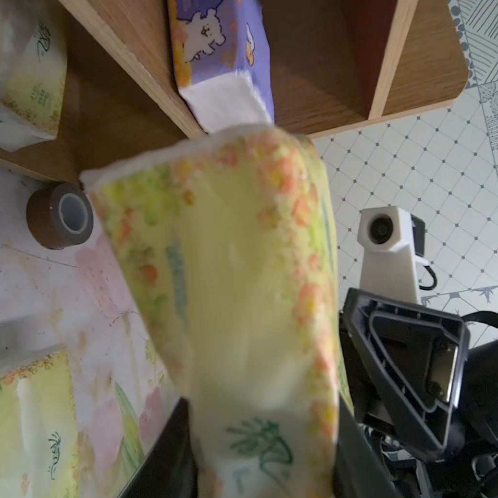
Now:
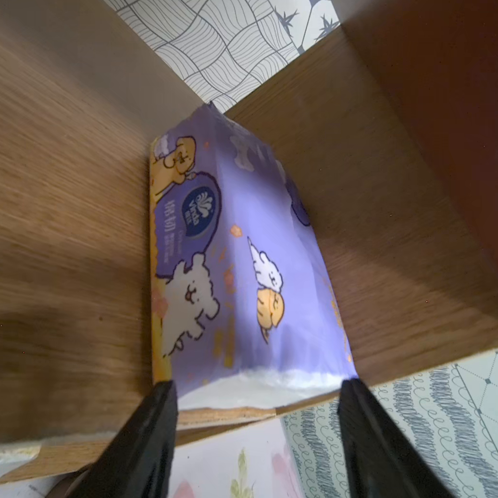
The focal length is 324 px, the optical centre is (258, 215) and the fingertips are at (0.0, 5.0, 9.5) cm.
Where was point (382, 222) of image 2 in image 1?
[307, 53]
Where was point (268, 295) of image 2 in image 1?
[249, 46]
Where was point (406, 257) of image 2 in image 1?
[316, 74]
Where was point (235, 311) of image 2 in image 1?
[236, 42]
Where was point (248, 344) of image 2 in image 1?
[242, 60]
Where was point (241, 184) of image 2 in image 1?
out of view
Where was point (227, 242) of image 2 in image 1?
[233, 4]
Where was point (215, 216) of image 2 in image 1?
out of view
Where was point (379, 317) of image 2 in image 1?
[293, 106]
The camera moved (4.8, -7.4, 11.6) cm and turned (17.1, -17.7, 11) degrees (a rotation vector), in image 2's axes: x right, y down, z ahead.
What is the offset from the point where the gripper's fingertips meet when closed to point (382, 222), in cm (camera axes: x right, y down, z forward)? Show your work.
Same point in image 1: (307, 53)
Lens distortion: small, but non-square pixels can throw off triangulation
Estimated depth ~ 20.2 cm
Right of the camera = (x - centre x) * depth / focal length = (382 - 258) * 20.2 / 324 = 7.7 cm
Down from the camera = (y - centre y) * depth / focal length = (222 - 215) * 20.2 / 324 = 0.4 cm
Offset = (right, down, depth) - fingertips = (7.7, 0.4, 20.2) - (0.0, 5.0, 9.5) = (7.7, -4.6, 10.7) cm
Is that point where the fingertips would close? no
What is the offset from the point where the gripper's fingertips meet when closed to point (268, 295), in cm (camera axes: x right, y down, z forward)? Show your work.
Same point in image 1: (249, 46)
Lens distortion: small, but non-square pixels can throw off triangulation
Estimated depth ~ 12.8 cm
Right of the camera ~ 0.4 cm
Down from the camera ~ 3.0 cm
Offset = (right, down, depth) - fingertips = (0.4, 3.0, 12.8) - (0.0, 5.0, 9.5) = (0.4, -2.0, 3.3) cm
Is that point where the fingertips would close? no
